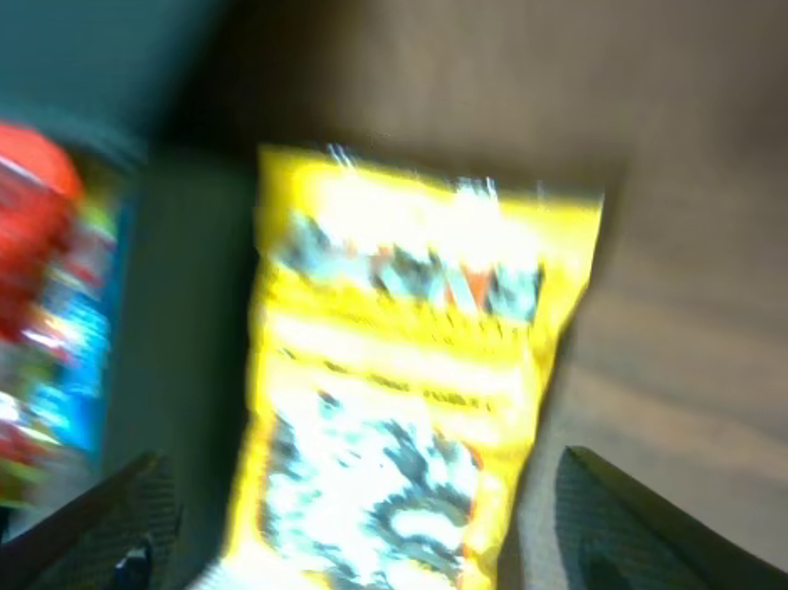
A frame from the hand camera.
> Distance from the jaw tips to the yellow bag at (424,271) along the approach axis? Measure in mm.
Approx. 89mm.
> Tell me the sideways offset of the yellow bag relative to the end effector. Measure in mm.
21mm to the right or so.
